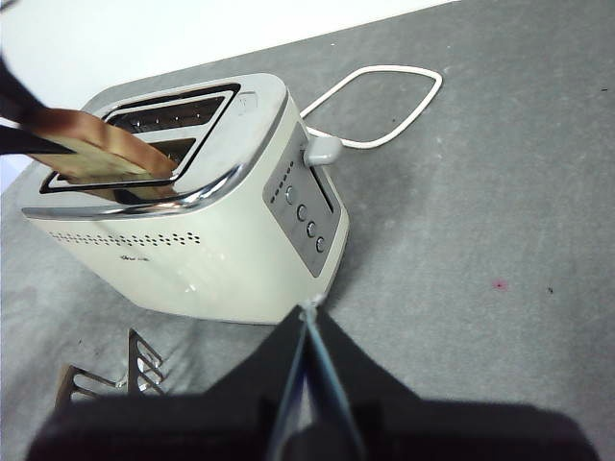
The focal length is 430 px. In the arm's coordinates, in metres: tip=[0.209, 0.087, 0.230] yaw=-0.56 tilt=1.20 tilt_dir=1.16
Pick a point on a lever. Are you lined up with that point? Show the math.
Lever: pixel (324, 150)
Where the gripper would land if lowered vertically: below the picture
Error right in the picture ≈ -0.021 m
Error up in the picture ≈ 0.205 m
Picture right, in the arm's axes = (cos(yaw), sin(yaw)) = (cos(-0.56), sin(-0.56)) = (0.847, -0.531)
Picture up, in the arm's axes = (-sin(yaw), cos(yaw)) = (0.531, 0.847)
Move = error right × picture right + error up × picture up = -0.021 × (0.847, -0.531) + 0.205 × (0.531, 0.847) = (0.091, 0.185) m
Target = tip + move = (0.209, 0.087) + (0.091, 0.185) = (0.300, 0.272) m
Distance to move = √(0.091² + 0.185²) = 0.206 m
Lined up (within 0.02 m)? 0.206 ≥ 0.02, so no
